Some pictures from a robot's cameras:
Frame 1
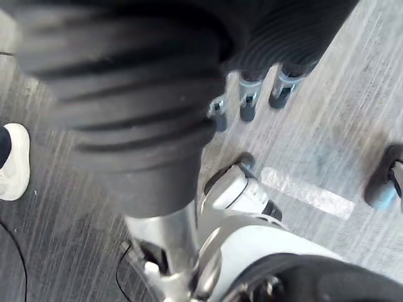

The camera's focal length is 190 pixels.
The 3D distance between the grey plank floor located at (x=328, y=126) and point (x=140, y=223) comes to 59.4 cm.
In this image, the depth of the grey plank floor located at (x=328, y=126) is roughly 51.5 cm.
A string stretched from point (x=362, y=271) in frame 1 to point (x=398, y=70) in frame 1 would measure 65.1 cm.
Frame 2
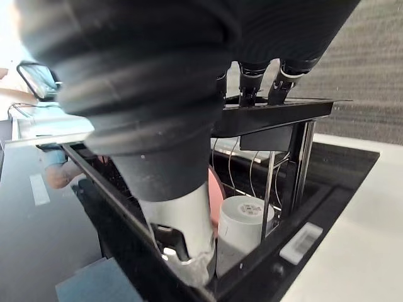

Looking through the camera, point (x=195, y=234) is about 7.2 cm away.
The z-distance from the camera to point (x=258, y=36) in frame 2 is 6.7 cm.
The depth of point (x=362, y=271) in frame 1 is 9.3 cm.
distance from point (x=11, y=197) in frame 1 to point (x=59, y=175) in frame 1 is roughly 19.7 cm
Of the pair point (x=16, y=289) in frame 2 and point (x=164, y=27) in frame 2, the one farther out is point (x=16, y=289) in frame 2.
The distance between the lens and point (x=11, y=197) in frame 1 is 65.0 cm.
